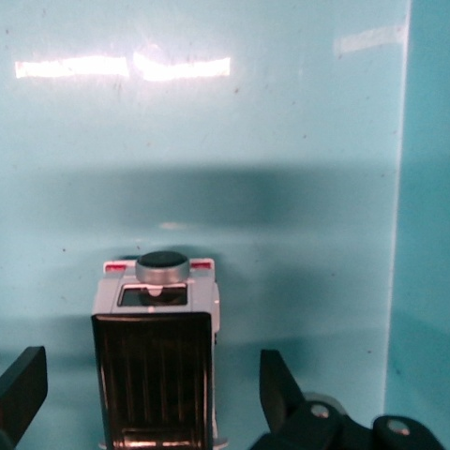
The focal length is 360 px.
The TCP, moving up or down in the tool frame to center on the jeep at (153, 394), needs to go 0.001 m down.
